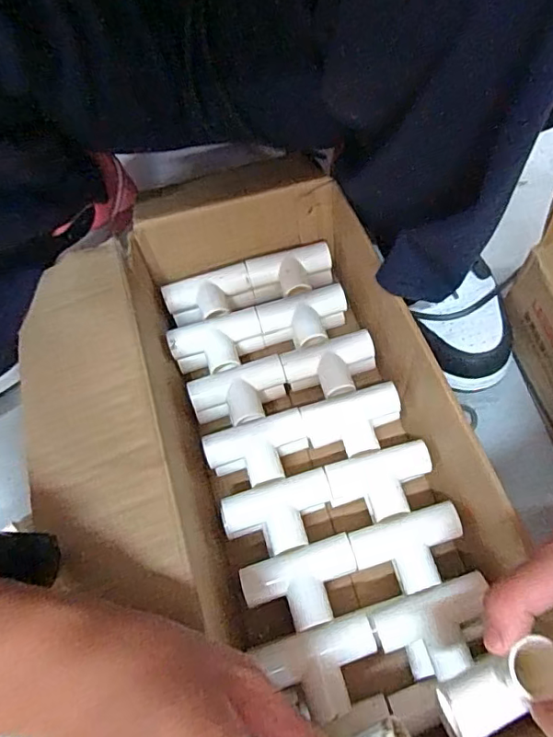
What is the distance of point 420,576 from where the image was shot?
0.324m

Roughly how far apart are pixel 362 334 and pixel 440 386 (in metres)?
0.102

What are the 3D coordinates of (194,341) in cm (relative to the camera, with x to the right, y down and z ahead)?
(-6.2, -2.1, 41.7)

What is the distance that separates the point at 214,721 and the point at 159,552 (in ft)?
0.341

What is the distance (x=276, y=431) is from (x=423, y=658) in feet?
0.561

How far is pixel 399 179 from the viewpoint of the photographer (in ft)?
1.009

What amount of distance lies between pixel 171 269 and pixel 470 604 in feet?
1.065

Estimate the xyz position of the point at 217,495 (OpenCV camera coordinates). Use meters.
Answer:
(-0.043, 0.095, 0.406)

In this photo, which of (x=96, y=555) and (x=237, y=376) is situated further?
(x=237, y=376)

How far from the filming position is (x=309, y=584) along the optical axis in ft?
1.072

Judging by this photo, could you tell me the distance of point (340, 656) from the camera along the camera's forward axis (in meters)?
0.303

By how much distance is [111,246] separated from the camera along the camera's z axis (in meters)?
0.393

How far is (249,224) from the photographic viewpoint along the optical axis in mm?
431

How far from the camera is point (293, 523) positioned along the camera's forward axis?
351mm

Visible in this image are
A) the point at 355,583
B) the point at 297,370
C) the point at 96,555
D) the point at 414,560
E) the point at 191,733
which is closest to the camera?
the point at 191,733

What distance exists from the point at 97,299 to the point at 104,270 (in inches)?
0.91

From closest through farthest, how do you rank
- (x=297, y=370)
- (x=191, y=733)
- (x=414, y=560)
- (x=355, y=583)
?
(x=191, y=733) → (x=414, y=560) → (x=355, y=583) → (x=297, y=370)

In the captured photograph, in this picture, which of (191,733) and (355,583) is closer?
(191,733)

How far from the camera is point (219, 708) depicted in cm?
20.1

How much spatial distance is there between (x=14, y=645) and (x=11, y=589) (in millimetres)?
20

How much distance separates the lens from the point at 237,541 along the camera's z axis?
38.1 cm

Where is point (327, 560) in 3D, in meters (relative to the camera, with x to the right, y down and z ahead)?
(0.033, 0.120, 0.332)

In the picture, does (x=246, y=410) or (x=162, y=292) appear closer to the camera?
(x=246, y=410)
